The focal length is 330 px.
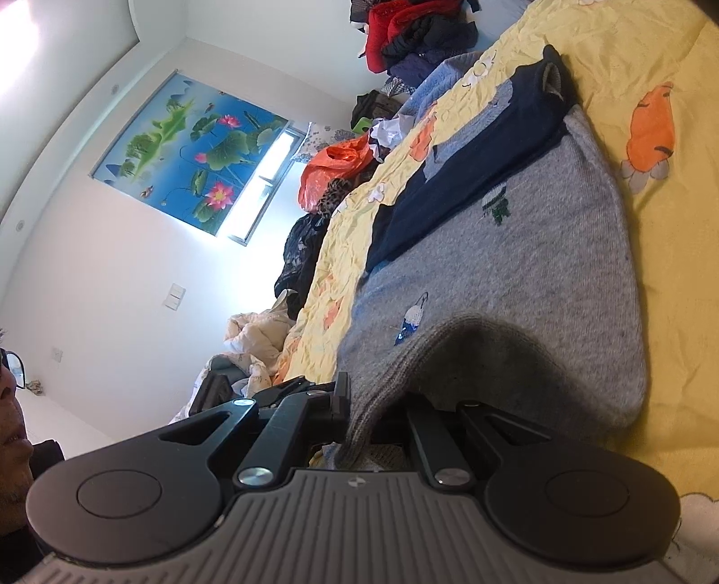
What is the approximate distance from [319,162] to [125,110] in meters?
2.322

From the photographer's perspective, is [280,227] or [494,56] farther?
[280,227]

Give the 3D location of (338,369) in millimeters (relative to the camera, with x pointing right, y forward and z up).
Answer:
(-25, 480, -101)

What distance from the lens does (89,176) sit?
1.902m

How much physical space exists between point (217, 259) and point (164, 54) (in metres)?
2.227

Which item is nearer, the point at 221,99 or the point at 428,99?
the point at 428,99

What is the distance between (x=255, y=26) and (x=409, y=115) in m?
2.370

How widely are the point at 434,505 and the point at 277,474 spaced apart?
3.0 cm

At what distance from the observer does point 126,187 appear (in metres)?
2.034

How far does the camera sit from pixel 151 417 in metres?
1.967

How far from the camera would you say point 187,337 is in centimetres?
215.5

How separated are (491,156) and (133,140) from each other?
2.872m

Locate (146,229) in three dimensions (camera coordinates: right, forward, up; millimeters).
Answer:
(-1552, 2087, 520)

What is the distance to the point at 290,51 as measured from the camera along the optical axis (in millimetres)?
2316

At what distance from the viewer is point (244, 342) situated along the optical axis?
3.419 ft

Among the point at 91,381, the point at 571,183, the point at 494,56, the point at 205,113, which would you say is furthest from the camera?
the point at 205,113

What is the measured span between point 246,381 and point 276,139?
226.8cm

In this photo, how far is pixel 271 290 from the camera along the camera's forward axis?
95.23 inches

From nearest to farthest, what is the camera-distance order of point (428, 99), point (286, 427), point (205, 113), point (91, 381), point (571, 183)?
point (286, 427), point (571, 183), point (428, 99), point (91, 381), point (205, 113)

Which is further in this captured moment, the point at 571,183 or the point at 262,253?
the point at 262,253

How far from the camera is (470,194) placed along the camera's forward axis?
0.333 meters

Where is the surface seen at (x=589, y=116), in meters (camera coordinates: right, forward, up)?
(0.196, 0.197, 0.154)

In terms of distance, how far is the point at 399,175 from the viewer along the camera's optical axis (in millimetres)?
654
